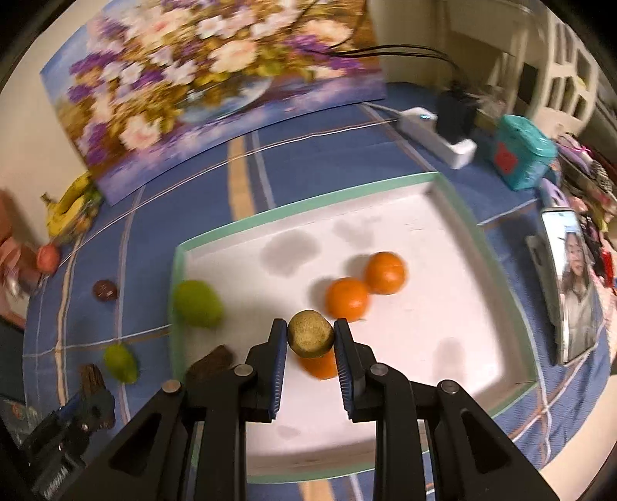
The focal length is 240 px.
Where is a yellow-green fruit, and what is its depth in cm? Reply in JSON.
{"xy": [309, 331], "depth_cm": 10.8}
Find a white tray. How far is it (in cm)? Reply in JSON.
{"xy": [455, 322], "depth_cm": 16.7}
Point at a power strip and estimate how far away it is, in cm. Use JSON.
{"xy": [416, 122], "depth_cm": 25.7}
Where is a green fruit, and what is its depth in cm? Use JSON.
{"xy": [198, 305], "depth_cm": 18.2}
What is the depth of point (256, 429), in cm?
15.7
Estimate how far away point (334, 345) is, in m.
0.112
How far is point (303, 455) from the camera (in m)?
0.143
